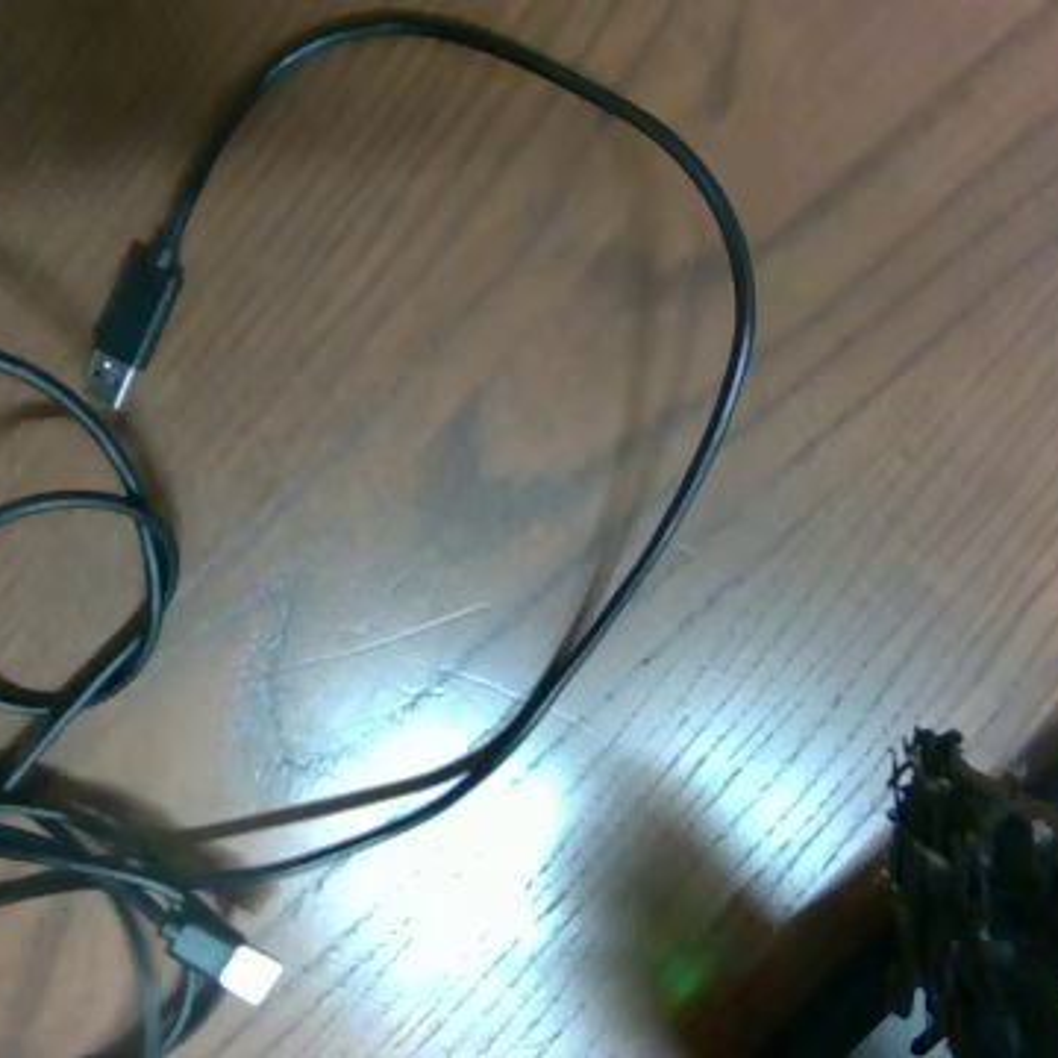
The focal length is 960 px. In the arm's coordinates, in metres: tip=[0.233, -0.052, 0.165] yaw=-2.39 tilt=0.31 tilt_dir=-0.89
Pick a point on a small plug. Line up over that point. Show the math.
Small plug: at (145, 292)
Where the gripper would land: (377, 575)
Offset right in the picture ≈ -0.062 m
Offset up in the picture ≈ 0.077 m
Picture right, in the arm's axes = (cos(yaw), sin(yaw)) = (cos(-2.39), sin(-2.39)) = (-0.731, -0.683)
Picture up, in the arm's axes = (-sin(yaw), cos(yaw)) = (0.683, -0.731)
Move = offset right × picture right + offset up × picture up = -0.062 × (-0.731, -0.683) + 0.077 × (0.683, -0.731) = (0.098, -0.014) m
Goal = tip + move = (0.233, -0.052) + (0.098, -0.014) = (0.331, -0.066) m
Distance to move = √(0.098² + (-0.014)²) = 0.099 m
Lined up before moving (within 0.02 m)? 0.099 ≥ 0.02, so no
